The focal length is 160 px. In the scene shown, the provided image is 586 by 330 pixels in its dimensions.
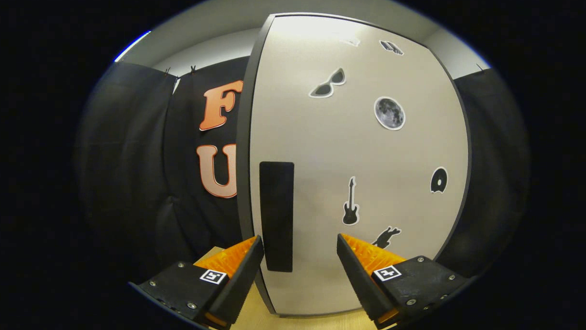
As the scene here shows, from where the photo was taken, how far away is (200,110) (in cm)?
68.9

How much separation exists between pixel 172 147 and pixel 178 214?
0.425 m

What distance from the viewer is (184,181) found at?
26.74 inches

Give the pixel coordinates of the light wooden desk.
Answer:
(322, 324)

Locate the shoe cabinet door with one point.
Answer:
(360, 156)

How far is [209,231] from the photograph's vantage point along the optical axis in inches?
26.35

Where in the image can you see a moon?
[389,112]

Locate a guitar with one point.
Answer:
(350, 201)

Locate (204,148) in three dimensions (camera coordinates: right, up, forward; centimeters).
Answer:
(-42.7, 9.3, 67.0)

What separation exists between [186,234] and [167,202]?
230mm

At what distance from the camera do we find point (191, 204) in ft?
2.218

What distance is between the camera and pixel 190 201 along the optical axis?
0.676 m

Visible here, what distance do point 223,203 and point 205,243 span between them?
0.329 metres

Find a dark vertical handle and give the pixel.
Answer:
[276, 216]

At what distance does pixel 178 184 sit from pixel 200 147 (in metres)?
0.271

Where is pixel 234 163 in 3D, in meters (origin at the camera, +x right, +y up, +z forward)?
(-0.251, 0.008, 0.643)

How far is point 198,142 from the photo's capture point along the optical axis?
2.220ft

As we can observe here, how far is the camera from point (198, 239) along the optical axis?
66.6cm

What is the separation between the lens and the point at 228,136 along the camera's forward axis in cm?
65.2
